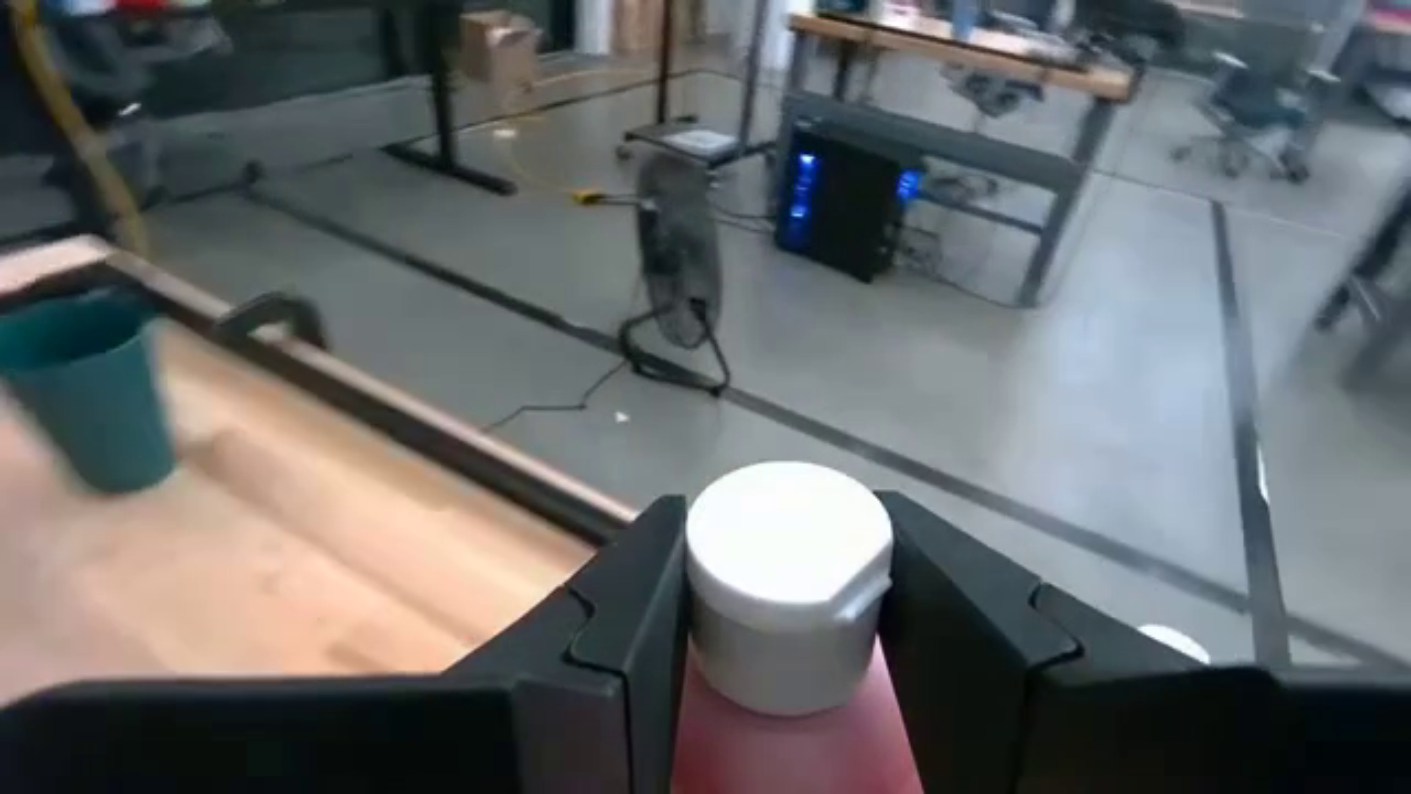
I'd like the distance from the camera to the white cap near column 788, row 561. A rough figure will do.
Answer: The white cap near column 788, row 561 sits about 9 cm away.
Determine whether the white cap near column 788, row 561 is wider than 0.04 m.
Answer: No
